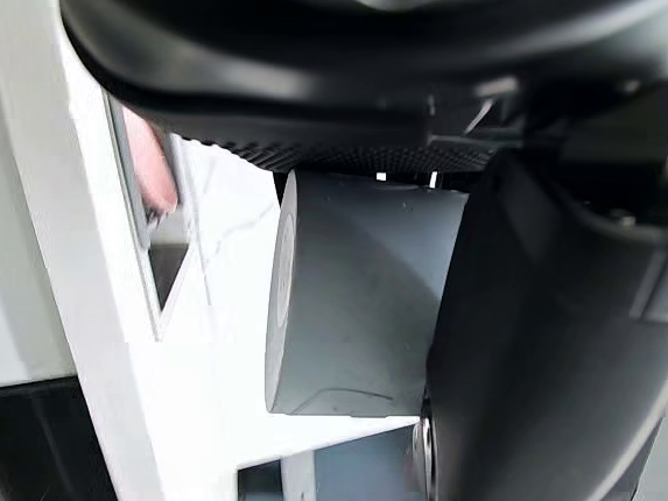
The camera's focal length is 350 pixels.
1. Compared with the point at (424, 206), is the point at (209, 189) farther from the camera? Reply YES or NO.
YES
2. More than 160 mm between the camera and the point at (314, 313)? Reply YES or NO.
NO
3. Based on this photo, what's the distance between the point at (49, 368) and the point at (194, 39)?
Roughly 390 mm.
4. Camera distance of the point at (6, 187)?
Maybe 276 mm.
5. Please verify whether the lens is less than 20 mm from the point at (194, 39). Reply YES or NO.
NO
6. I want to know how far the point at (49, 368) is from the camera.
I'd estimate 328 mm.
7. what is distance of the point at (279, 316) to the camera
105 mm.
